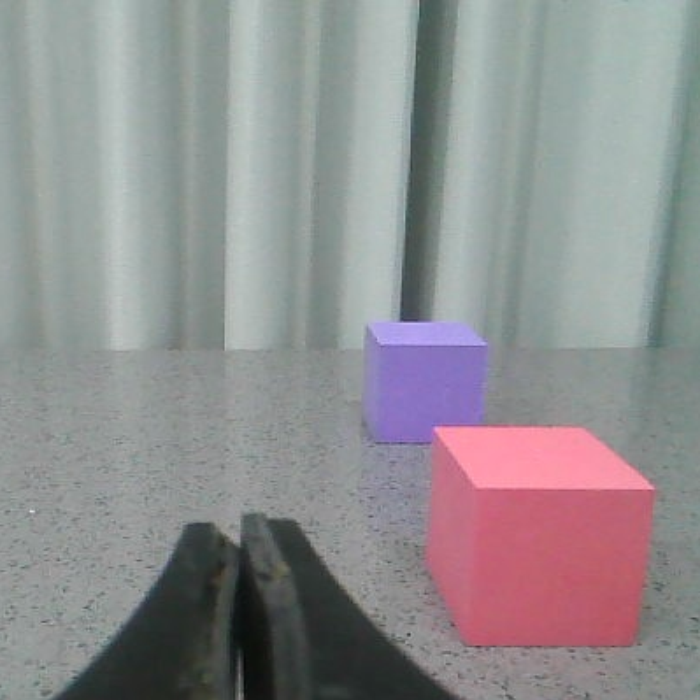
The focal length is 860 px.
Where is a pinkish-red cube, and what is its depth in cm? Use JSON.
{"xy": [537, 532], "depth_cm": 29.0}
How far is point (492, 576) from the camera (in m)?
0.30
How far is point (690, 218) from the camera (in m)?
0.74
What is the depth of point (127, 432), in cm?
51.2
